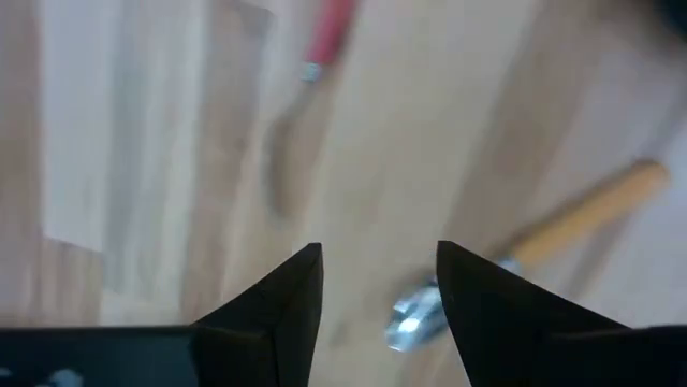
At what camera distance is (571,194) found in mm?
215

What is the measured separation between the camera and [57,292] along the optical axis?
10.36 inches

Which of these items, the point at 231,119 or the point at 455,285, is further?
the point at 231,119

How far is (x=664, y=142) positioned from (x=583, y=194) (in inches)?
2.01

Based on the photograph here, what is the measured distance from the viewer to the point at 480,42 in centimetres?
19.2

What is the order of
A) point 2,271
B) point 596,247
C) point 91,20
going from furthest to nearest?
1. point 2,271
2. point 596,247
3. point 91,20

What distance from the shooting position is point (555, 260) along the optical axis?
0.230 m

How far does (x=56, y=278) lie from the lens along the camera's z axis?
25.9 centimetres

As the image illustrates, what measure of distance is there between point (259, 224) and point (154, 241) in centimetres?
7.8

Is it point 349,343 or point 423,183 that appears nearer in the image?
point 423,183

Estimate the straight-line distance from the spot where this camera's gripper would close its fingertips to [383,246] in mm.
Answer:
127

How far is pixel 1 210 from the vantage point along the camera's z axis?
24.3cm

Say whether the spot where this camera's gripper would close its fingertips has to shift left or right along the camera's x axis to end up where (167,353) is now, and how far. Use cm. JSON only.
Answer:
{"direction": "left", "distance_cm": 2.9}

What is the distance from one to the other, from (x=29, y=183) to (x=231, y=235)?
14.2 cm

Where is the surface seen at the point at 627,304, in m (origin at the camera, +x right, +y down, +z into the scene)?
(0.194, 0.074, 0.237)

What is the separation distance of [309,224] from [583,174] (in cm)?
17.4

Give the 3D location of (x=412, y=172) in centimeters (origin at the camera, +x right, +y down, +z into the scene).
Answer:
(4.1, -1.5, 21.7)

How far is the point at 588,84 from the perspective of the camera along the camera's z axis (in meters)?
0.195

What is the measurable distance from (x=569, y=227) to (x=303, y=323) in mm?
205

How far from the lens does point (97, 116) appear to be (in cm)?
21.7

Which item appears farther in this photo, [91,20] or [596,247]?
[596,247]

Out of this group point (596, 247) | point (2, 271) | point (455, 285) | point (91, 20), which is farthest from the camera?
point (2, 271)

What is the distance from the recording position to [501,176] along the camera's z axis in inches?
8.45

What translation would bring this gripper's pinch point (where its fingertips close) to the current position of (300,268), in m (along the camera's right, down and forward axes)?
(-0.022, -0.002, -0.024)

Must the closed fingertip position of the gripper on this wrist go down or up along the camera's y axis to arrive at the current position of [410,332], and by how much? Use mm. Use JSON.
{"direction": "down", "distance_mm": 74}

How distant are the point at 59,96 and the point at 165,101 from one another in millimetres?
69

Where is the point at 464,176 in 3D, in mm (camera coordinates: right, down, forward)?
(73, -13, 216)
